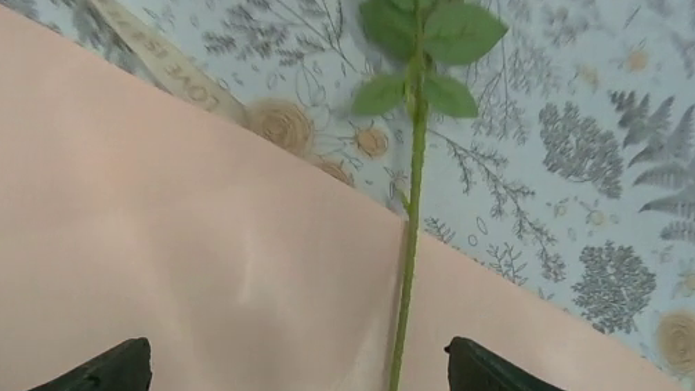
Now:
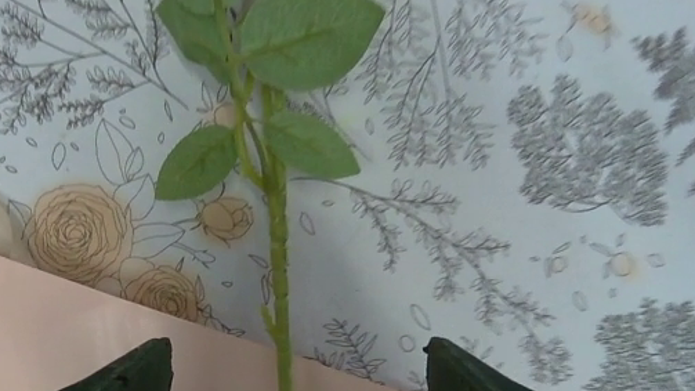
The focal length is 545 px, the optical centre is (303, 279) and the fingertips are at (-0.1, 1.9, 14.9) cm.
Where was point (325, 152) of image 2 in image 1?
[459, 102]
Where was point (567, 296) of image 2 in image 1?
[565, 230]
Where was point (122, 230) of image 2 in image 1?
[306, 135]
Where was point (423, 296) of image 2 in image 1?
[484, 213]
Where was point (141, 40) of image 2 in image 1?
[331, 24]
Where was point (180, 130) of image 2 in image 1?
[349, 82]
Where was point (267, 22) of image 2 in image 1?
[440, 22]
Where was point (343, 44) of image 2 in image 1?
[479, 43]
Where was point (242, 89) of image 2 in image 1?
[418, 56]
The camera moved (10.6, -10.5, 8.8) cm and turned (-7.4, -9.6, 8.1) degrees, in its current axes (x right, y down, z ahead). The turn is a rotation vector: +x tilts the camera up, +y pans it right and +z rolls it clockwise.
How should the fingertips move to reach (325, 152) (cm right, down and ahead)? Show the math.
Match in image 1: (459, 102)
Lens distortion: small
With the camera's turn undone = (459, 102) rotated by (7.4, 9.6, -8.1) degrees = (540, -24)
Parallax in x = 540 − 325 = 215 px
Pixels from centre = 540 − 303 = 237 px
Depth = (focal length × move right − pixels from centre × move ahead) / parallax = (545 × 10.6 − 237 × 8.8) / 215 = (5777 − 2085.6) / 215 = 3691.4 / 215 = 17.2 cm
Right of the camera = (x − centre x) × depth / focal length = (325 − 303) × 17.2 / 545 = 0.7 cm
Down from the camera = (y − centre y) × depth / focal length = (152 − 279) × 17.2 / 545 = -4.0 cm
From the fingertips = (right, down, depth) − fingertips = (0.7, -4.0, 17.2) − (-0.1, 1.9, 14.9) = (0.8, -5.9, 2.3) cm
Between the fingers? no
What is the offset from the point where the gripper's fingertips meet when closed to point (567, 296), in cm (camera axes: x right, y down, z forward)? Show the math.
Match in image 1: (565, 230)
Lens distortion: small
With the camera's turn undone = (565, 230) rotated by (7.4, 9.6, -8.1) degrees = (681, 100)
Parallax in y = 100 − 296 = -196 px
Pixels from centre = 100 − 279 = -179 px
Depth = (focal length × move down − pixels from centre × move ahead) / parallax = (545 × (-10.5) − (-179) × 8.8) / (-196) = (-5722.5 − (-1575.2)) / (-196) = -4147.3 / (-196) = 21.2 cm
Right of the camera = (x − centre x) × depth / focal length = (567 − 303) × 21.2 / 545 = 10.3 cm
Down from the camera = (y − centre y) × depth / focal length = (296 − 279) × 21.2 / 545 = 0.7 cm
From the fingertips = (right, down, depth) − fingertips = (10.3, 0.7, 21.2) − (-0.1, 1.9, 14.9) = (10.4, -1.2, 6.3) cm
Between the fingers? no
